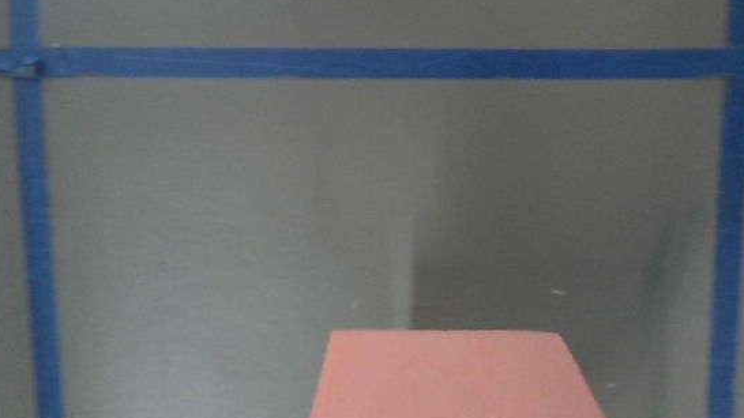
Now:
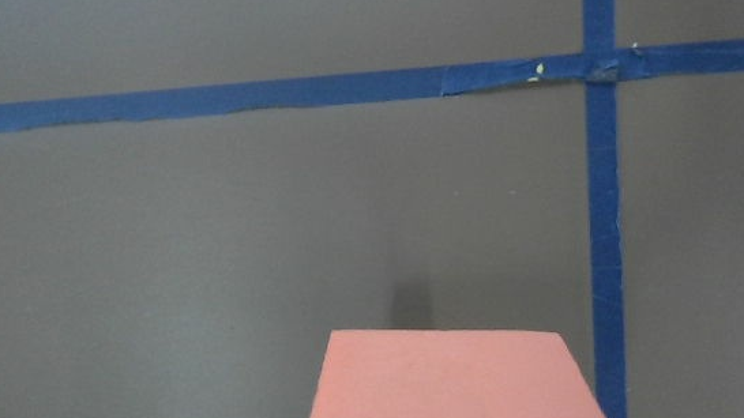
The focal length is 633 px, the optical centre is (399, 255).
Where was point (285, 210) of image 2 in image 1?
out of view
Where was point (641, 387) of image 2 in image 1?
[74, 358]
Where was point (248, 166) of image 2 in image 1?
out of view
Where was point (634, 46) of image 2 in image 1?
[60, 46]
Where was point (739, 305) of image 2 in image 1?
[158, 290]
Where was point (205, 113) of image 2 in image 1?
out of view
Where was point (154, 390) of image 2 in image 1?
out of view
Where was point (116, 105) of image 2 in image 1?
out of view
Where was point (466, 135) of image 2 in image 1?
out of view
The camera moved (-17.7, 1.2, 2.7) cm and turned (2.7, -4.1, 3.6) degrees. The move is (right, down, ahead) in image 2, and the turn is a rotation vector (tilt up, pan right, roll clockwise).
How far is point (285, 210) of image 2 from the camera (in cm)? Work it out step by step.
Same point in image 1: out of view, so can't triangulate
Estimated depth ≈ 21.2 cm
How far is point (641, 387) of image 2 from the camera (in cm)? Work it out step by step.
Same point in image 1: (74, 358)
Lens distortion: small
With the camera's turn undone = (74, 358) rotated by (-2.7, 4.1, -3.6) degrees = (134, 403)
Disparity in x = 134 − 641 = -507 px
Pixels from centre = 134 − 399 = -265 px
Depth = (focal length × move right − pixels from centre × move ahead) ÷ disparity = (633 × (-17.7) − (-265) × 2.7) ÷ (-507) = (-11204.1 − (-715.5)) ÷ (-507) = -10488.6 ÷ (-507) = 20.7 cm
